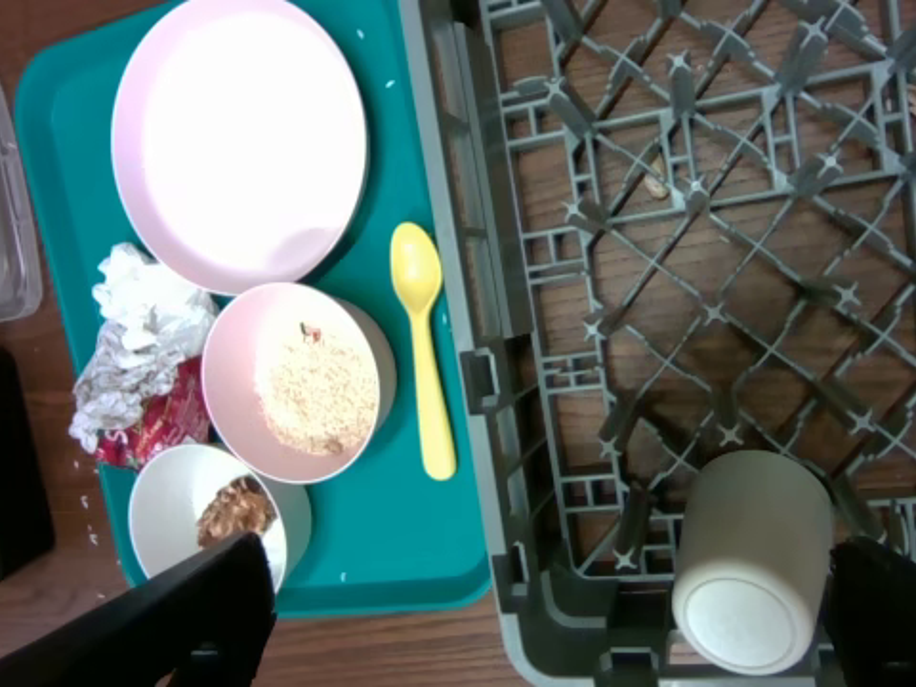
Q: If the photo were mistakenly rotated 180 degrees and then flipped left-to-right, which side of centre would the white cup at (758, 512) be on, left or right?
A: right
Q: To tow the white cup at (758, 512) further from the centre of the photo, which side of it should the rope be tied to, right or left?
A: right
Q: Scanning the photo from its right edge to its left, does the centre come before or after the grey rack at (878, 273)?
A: after
